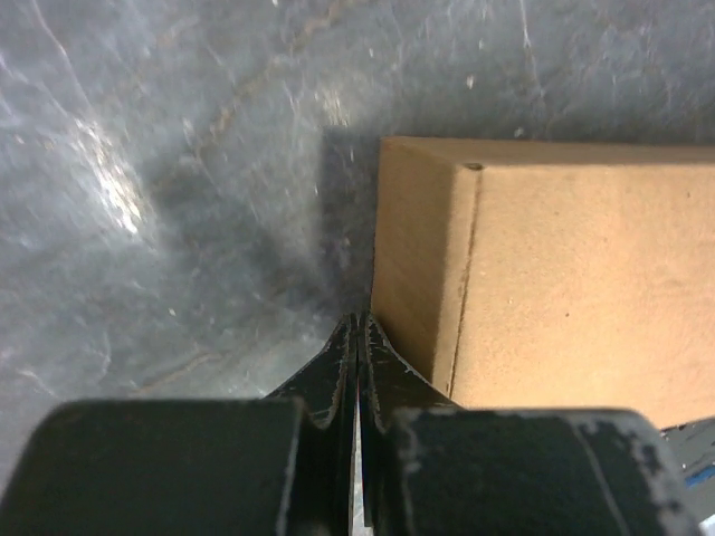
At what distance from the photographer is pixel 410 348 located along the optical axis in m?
0.126

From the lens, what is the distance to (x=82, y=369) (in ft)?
0.427

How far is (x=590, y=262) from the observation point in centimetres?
12.1

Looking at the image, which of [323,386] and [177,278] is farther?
[177,278]

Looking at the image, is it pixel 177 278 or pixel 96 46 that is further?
pixel 177 278

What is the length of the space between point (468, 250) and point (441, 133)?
5.5 cm

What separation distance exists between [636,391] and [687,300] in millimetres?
35

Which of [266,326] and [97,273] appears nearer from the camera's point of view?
[97,273]

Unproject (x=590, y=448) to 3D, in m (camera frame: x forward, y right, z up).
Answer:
(0.032, 0.016, -0.013)

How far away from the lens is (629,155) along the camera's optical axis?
0.439 feet

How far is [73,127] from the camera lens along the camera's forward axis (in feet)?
0.353

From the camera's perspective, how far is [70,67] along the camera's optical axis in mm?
103

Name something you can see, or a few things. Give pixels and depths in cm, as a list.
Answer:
- paper box (581,290): 12.4 cm

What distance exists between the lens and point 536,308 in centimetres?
11.9

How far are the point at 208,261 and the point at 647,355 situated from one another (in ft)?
0.480

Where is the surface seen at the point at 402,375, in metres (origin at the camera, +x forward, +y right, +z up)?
(0.092, 0.008, -0.022)

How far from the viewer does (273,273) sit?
139 millimetres

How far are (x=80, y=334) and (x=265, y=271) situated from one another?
56 mm
